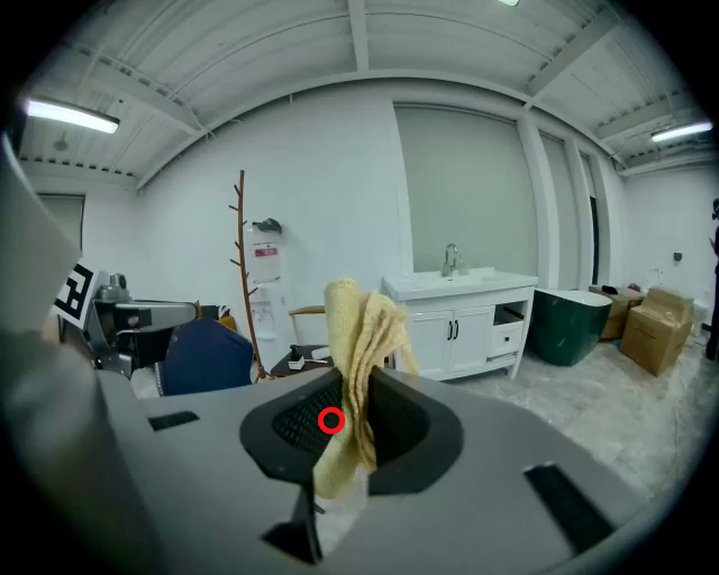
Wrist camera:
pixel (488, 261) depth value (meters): 1.4
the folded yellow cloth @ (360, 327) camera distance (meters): 0.1
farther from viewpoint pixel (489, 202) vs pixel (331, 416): pixel (489, 202)
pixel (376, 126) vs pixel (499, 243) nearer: pixel (376, 126)
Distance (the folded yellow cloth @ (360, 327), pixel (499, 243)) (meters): 1.9
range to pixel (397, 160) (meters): 1.2
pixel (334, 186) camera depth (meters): 1.3
